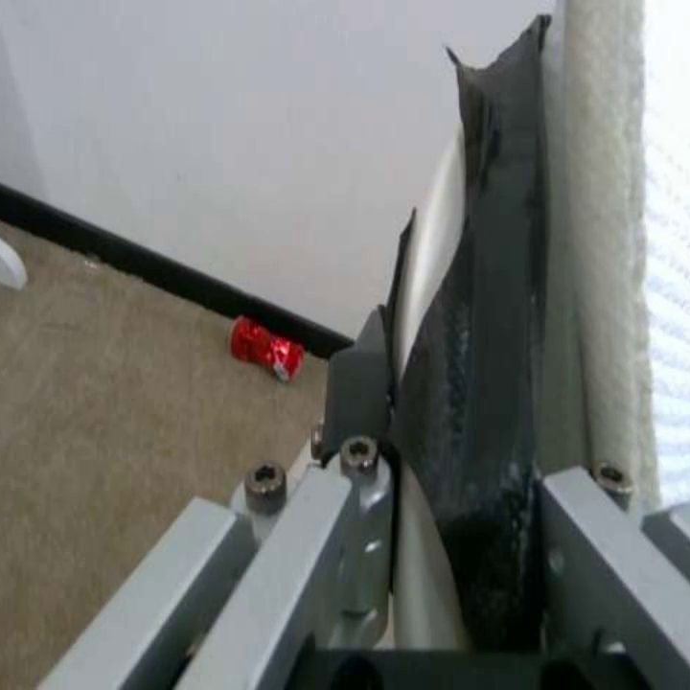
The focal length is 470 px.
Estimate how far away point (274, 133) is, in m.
0.754
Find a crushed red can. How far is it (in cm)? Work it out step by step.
Location: (266, 347)
Opposite edges: (231, 333), (300, 367)
Apparent size = √((300 - 231)² + (367 - 333)²) = 77 px
Real size ≈ 13.2 cm
Depth = focal length × real size / apparent size = 470 × 13.2 / 77 = 80.6 cm
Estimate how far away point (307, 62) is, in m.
0.703
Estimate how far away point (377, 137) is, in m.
0.761
